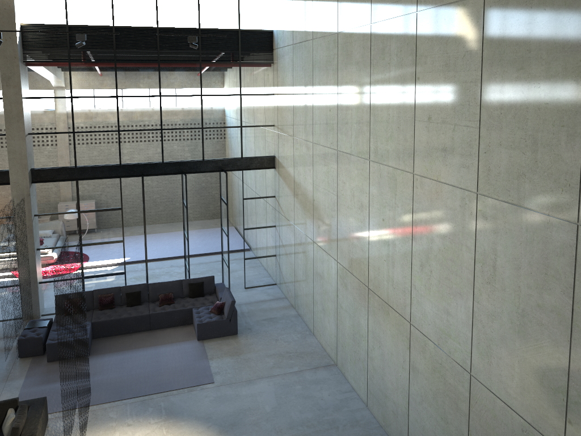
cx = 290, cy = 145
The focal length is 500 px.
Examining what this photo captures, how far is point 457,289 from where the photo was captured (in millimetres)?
6350

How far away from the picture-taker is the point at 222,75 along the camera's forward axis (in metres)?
13.6

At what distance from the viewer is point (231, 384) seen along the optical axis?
9.84 m

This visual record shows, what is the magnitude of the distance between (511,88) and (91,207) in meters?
10.9

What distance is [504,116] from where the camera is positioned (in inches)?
213

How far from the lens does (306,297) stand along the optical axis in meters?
12.2

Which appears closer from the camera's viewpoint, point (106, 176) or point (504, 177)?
point (504, 177)

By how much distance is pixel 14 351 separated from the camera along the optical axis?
11.1 m

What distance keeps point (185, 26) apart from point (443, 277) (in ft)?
31.1

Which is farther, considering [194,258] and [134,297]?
[194,258]

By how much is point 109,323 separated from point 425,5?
32.5 feet

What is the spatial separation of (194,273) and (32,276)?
15.6 feet

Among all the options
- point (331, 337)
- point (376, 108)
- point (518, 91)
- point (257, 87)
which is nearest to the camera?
point (518, 91)

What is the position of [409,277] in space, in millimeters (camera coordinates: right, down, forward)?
(1781, 1987, 7459)

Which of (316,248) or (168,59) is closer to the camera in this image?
(316,248)

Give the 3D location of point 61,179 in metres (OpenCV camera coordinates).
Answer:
(-5.80, 0.87, 12.62)

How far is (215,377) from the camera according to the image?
10076 millimetres

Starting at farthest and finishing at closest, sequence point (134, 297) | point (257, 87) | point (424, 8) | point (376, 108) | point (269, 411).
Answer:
point (257, 87), point (134, 297), point (269, 411), point (376, 108), point (424, 8)

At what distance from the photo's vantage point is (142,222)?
21105 millimetres

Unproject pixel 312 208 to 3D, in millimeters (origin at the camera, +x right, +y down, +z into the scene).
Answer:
(502, 1456, 11436)

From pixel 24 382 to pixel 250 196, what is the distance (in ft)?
22.4

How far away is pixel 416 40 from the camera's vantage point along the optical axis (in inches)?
276

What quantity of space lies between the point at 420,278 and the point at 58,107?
973 cm
